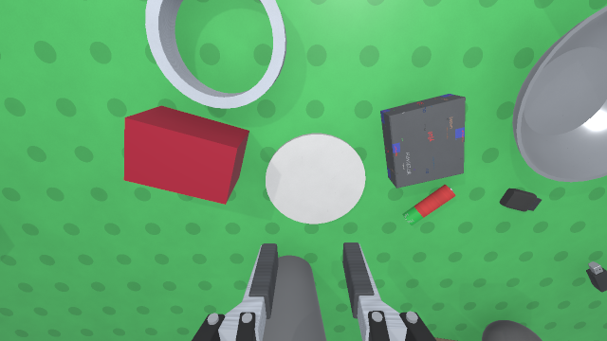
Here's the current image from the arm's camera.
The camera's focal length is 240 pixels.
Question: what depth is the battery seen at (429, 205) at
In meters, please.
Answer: 0.236 meters from the camera.

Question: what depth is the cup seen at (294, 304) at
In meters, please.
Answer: 0.213 meters from the camera.

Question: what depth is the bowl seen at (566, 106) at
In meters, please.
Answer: 0.209 meters from the camera.

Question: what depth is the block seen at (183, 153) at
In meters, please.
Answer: 0.173 meters from the camera.

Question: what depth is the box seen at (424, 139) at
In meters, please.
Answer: 0.198 meters from the camera.

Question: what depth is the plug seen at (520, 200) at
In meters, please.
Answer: 0.241 meters from the camera.

